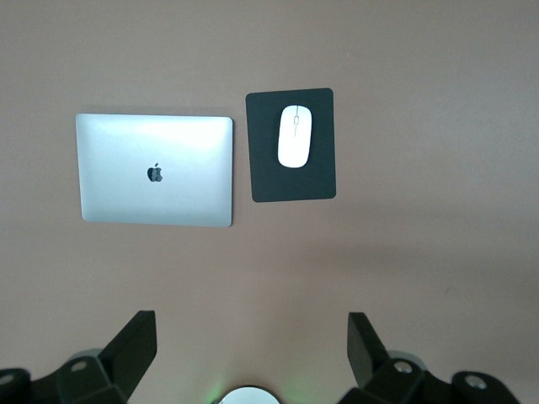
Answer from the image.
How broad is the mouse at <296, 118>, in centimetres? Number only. 5.9
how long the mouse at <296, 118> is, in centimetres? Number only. 11.4
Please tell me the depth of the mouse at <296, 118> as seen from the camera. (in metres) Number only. 0.595
